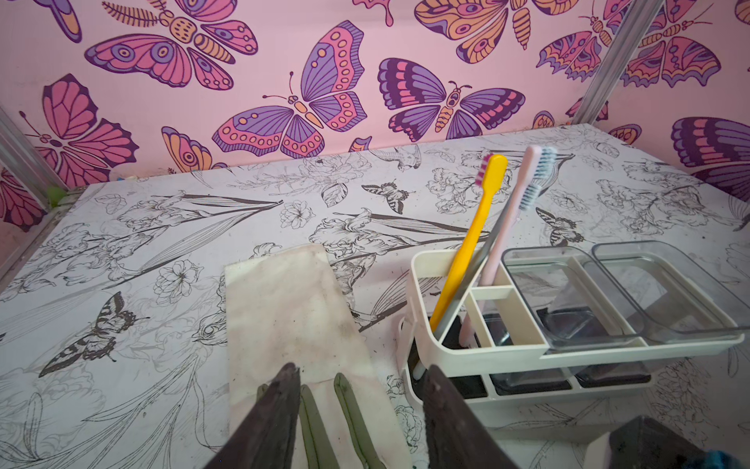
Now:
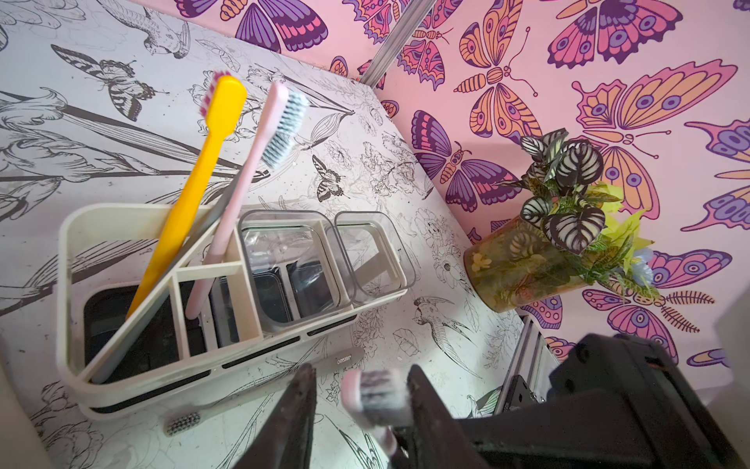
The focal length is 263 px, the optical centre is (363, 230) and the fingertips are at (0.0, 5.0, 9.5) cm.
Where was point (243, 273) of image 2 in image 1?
[517, 295]
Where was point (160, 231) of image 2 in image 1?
[448, 269]
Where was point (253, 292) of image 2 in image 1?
[529, 309]
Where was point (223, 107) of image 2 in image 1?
[493, 175]
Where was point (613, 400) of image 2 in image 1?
out of view
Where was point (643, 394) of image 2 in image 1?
out of view
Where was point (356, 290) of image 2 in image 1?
[648, 327]
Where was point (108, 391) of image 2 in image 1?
[452, 354]
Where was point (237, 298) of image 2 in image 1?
[511, 317]
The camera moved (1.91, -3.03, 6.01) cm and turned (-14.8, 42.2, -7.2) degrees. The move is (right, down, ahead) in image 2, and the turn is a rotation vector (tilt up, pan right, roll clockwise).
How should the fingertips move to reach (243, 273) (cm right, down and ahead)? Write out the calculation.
In image 1: (517, 295)
Lens distortion: small
Corrected for the turn = (517, 295) rotated by (14.8, -42.2, 7.2) degrees = (302, 224)
Parallax in x = 302 − 243 = 59 px
Pixels from centre = 302 − 363 = -61 px
Depth = (focal length × move right − pixels from centre × move ahead) ÷ parallax = (263 × 1.91 − (-61) × 6.01) ÷ 59 = (502.33 − (-366.61)) ÷ 59 = 868.94 ÷ 59 = 14.7 cm
Right of the camera = (x − centre x) × depth ÷ focal length = (243 − 363) × 14.7 ÷ 263 = -6.7 cm
Down from the camera = (y − centre y) × depth ÷ focal length = (273 − 230) × 14.7 ÷ 263 = 2.4 cm
From the fingertips = (right, down, depth) − fingertips = (-6.7, 2.4, 14.7) − (0.0, 5.0, 9.5) = (-6.7, -2.6, 5.2) cm
Between the fingers? no
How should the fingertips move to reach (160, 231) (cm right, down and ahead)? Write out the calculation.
In image 1: (448, 269)
Lens distortion: small
Corrected for the turn = (448, 269) rotated by (14.8, -42.2, 7.2) degrees = (242, 195)
Parallax in x = 242 − 160 = 82 px
Pixels from centre = 242 − 363 = -121 px
Depth = (focal length × move right − pixels from centre × move ahead) ÷ parallax = (263 × 1.91 − (-121) × 6.01) ÷ 82 = (502.33 − (-727.21)) ÷ 82 = 1229.54 ÷ 82 = 15.0 cm
Right of the camera = (x − centre x) × depth ÷ focal length = (160 − 363) × 15.0 ÷ 263 = -11.6 cm
Down from the camera = (y − centre y) × depth ÷ focal length = (231 − 230) × 15.0 ÷ 263 = 0.1 cm
From the fingertips = (right, down, depth) − fingertips = (-11.6, 0.1, 15.0) − (0.0, 5.0, 9.5) = (-11.6, -4.9, 5.5) cm
Between the fingers? no
